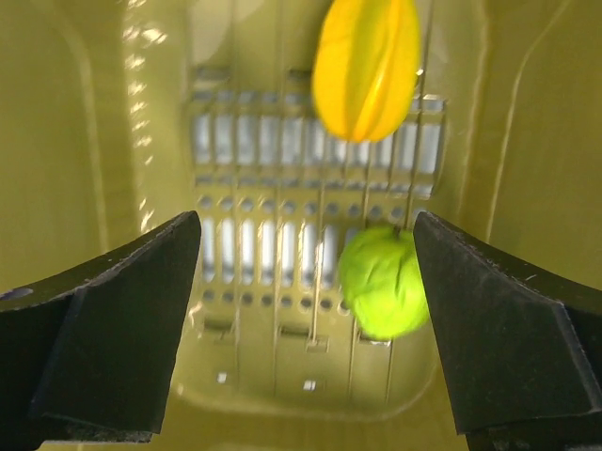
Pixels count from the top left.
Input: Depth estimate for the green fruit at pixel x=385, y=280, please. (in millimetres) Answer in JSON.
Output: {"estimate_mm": 223}
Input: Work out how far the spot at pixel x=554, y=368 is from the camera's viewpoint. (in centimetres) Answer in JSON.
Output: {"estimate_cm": 6.9}
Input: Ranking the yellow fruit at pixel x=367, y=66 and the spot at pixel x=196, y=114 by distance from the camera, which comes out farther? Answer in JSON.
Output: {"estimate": "spot at pixel x=196, y=114"}
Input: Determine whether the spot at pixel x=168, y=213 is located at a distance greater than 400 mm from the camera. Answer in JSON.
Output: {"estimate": false}
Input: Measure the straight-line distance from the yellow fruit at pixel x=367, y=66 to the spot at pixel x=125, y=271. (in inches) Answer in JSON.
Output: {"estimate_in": 6.4}
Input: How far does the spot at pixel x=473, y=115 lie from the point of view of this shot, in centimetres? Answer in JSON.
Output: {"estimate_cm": 24.7}
